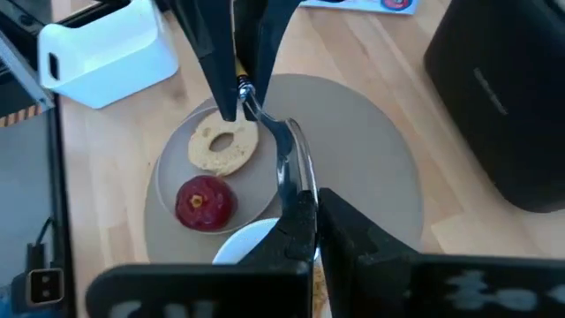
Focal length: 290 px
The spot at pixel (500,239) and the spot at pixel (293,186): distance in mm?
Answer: 326
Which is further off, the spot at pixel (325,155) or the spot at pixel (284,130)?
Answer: spot at pixel (325,155)
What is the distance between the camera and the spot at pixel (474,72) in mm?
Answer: 299
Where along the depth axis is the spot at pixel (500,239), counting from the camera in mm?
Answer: 318
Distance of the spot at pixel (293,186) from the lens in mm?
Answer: 114
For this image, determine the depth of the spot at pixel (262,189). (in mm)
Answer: 383
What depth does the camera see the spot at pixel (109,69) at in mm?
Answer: 433
